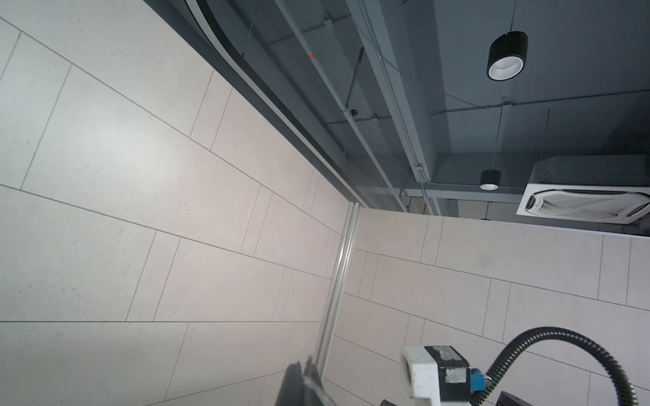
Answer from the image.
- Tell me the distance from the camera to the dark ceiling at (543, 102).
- 2539 mm
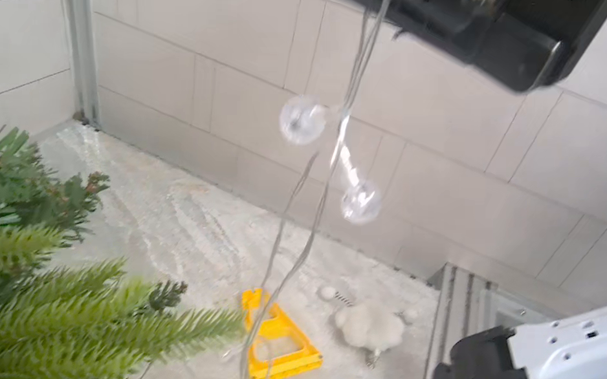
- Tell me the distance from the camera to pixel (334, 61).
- 659 mm
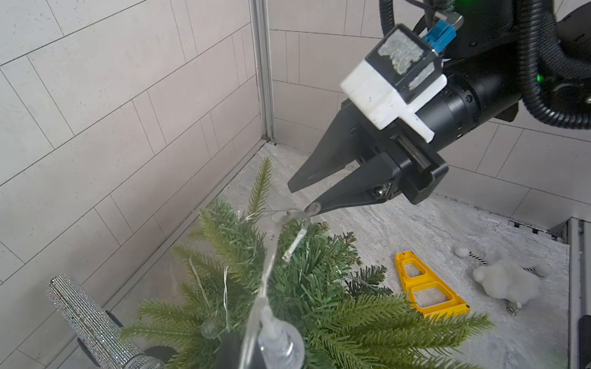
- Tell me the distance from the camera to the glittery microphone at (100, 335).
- 306 mm
